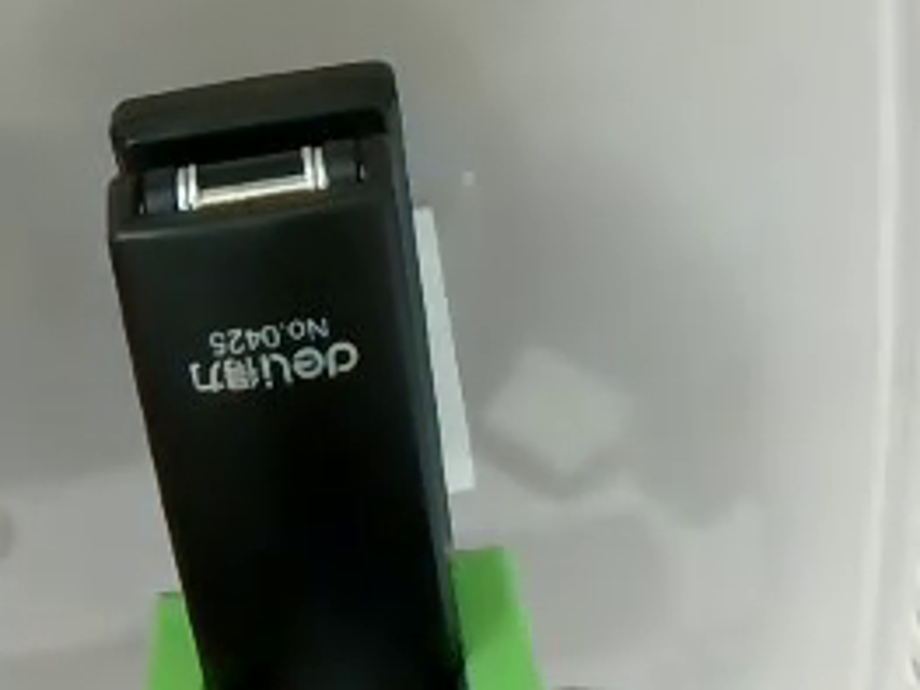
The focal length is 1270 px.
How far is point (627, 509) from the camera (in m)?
0.208
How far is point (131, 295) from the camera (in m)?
0.115
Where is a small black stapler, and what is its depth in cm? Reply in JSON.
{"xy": [295, 523], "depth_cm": 12.0}
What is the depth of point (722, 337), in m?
0.197
